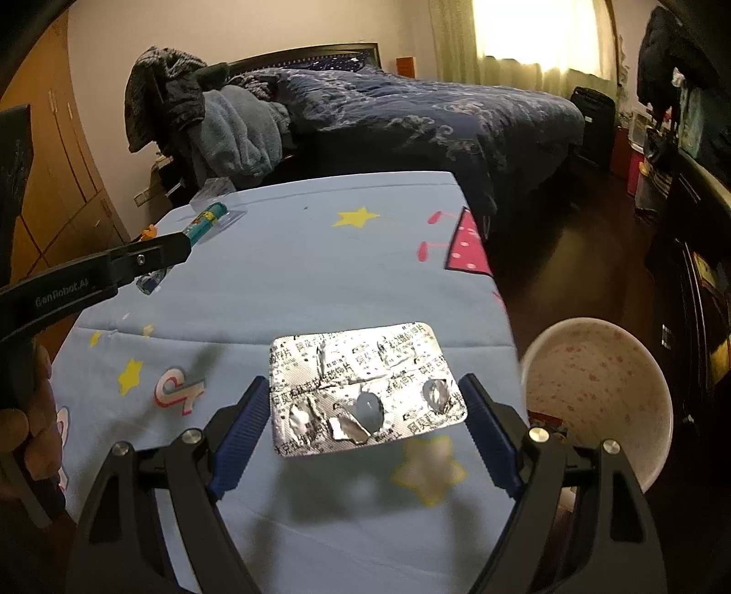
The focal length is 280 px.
> how far apart the spot at (569, 191) and the spot at (148, 219)
Use millimeters. Format: JSON
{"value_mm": 3036}
> which is nearer, the spot at (337, 282) or the spot at (189, 398)
Format: JSON
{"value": "spot at (189, 398)"}
> Can you tell if the spot at (569, 191) is more than 3000 millimetres away from the camera? Format: JSON
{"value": false}
> Camera distance of the spot at (186, 405)? Use millimeters. Format: JSON
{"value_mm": 163}
> Is the spot at (331, 315) nearer the camera than the spot at (329, 471) is? Format: JSON
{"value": false}
> Checking: how far is the spot at (148, 219) from my camera right now? Use millimeters. Format: JSON
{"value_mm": 1639}
